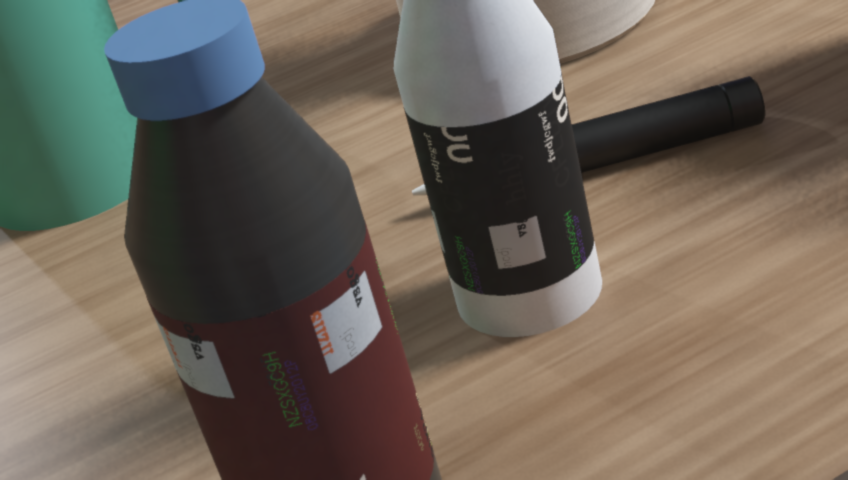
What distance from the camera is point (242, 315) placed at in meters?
0.281

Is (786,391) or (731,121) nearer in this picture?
(786,391)

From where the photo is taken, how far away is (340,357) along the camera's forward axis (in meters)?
0.293

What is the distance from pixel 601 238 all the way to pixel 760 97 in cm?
7.9

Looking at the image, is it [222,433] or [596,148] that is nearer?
[222,433]

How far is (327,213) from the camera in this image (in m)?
0.282

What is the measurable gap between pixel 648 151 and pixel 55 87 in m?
0.218

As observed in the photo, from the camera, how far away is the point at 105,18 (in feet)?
1.688

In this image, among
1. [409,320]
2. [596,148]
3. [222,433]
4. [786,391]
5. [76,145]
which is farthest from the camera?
[76,145]

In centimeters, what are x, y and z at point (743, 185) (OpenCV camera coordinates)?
(10.3, -1.8, 43.5)

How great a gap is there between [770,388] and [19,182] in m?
0.300

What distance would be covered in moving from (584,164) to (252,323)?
202mm

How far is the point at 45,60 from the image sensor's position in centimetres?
49.3

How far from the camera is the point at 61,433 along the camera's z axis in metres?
0.407

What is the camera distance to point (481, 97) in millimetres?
353

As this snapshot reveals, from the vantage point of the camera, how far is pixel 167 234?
277 millimetres

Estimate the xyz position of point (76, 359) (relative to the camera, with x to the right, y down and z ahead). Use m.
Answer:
(-0.113, 0.039, 0.440)

